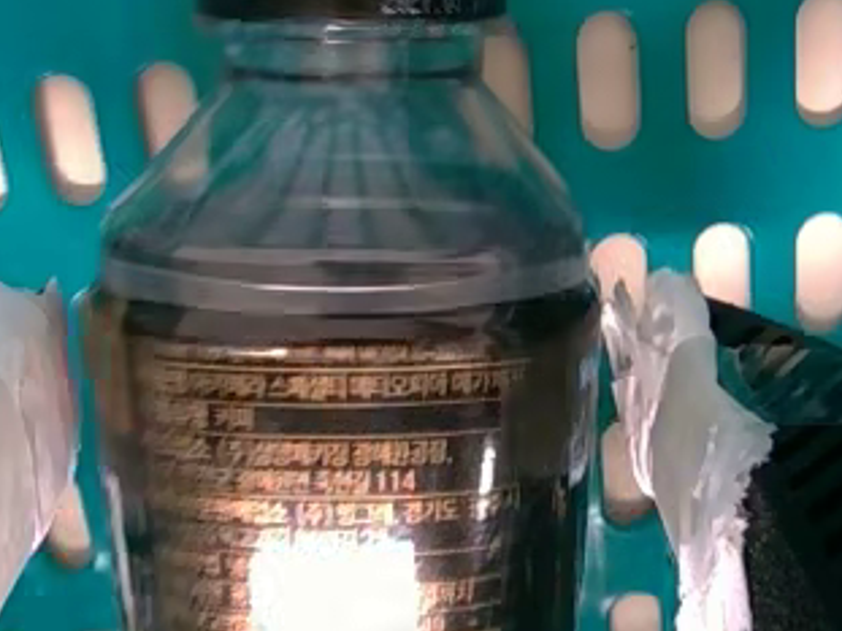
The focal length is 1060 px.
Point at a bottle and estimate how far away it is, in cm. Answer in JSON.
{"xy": [345, 315], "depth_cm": 11.9}
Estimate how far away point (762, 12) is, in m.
0.174
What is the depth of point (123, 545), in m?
0.137
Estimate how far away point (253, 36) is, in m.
0.128
